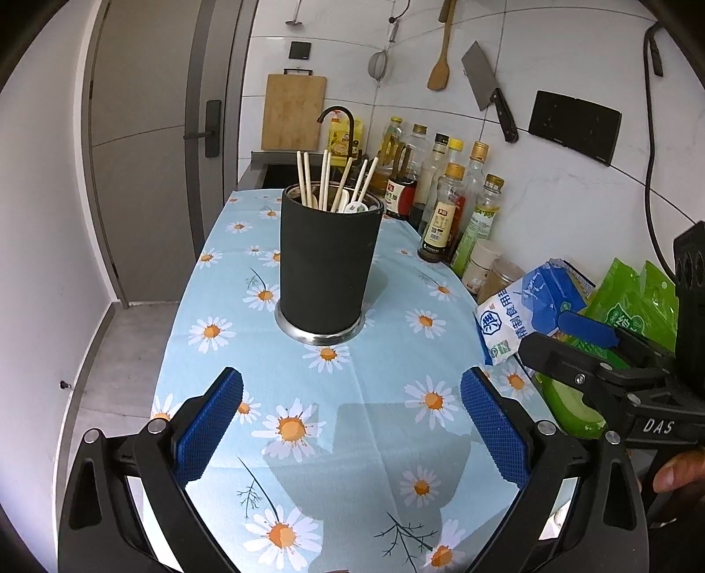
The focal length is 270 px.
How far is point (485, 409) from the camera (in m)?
0.088
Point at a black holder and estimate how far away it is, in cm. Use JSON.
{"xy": [326, 249], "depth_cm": 25.3}
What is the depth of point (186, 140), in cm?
93.4
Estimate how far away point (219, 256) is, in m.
0.437
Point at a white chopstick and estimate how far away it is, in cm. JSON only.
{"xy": [336, 199], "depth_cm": 30.6}
